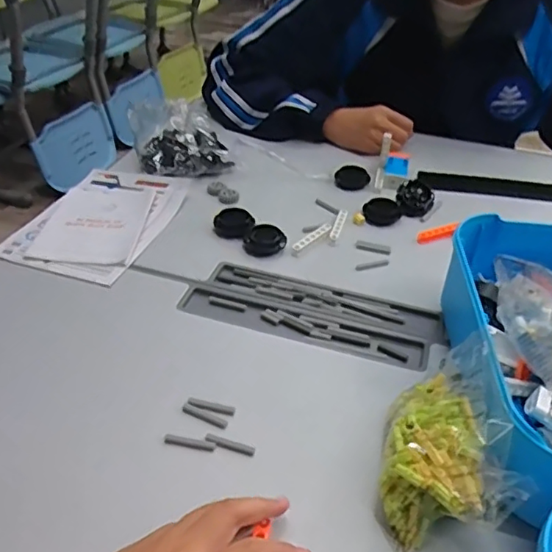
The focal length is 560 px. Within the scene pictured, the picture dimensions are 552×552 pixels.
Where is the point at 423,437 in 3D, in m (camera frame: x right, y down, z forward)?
(0.098, 0.107, 0.372)

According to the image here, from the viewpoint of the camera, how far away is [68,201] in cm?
66.3

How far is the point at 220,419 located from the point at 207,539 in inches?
4.67

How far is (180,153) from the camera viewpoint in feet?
2.35

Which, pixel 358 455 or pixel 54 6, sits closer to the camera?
pixel 358 455

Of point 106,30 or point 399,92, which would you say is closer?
point 399,92

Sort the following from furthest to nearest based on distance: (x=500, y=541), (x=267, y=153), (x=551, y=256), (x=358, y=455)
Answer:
(x=267, y=153)
(x=551, y=256)
(x=358, y=455)
(x=500, y=541)

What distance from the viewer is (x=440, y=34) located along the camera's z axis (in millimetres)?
829

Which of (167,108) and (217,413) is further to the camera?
(167,108)

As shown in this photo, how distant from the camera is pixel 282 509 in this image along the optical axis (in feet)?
1.23

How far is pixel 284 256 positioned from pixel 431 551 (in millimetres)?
333

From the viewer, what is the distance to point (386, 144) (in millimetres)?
742

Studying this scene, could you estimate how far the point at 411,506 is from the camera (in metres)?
0.37

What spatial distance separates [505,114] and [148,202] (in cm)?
57.1

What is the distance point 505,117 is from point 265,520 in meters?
0.74

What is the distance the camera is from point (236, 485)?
418 millimetres

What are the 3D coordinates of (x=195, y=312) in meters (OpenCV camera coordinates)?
(-0.078, 0.035, 0.552)

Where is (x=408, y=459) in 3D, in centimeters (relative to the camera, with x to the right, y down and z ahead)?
(8.7, 12.1, 37.1)

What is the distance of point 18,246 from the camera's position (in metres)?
0.60

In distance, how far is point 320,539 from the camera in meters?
0.38

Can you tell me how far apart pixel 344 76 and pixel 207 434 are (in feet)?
2.14

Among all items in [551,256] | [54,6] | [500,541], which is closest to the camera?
[500,541]

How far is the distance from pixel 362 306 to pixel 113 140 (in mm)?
1522
